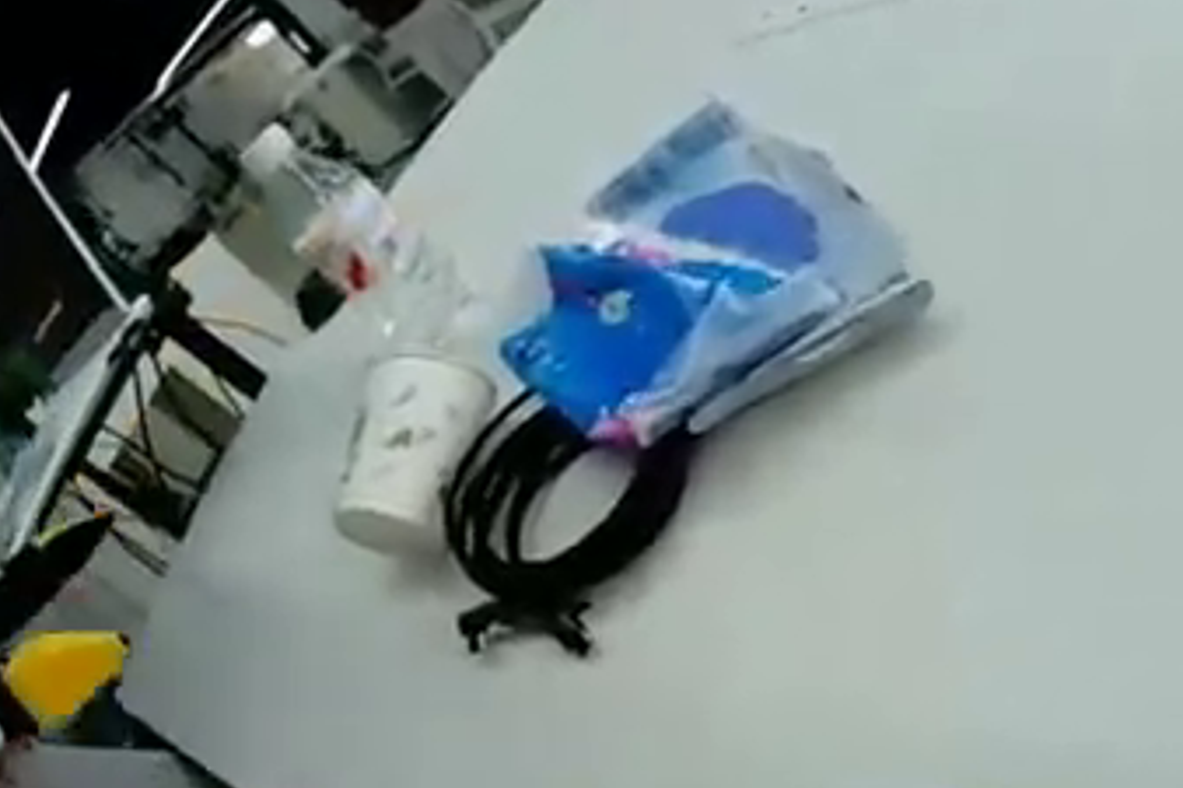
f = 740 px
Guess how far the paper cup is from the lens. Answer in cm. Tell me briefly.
The depth of the paper cup is 32.7 cm.
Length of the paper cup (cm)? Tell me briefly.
In real life, the paper cup is about 9.1 cm long.
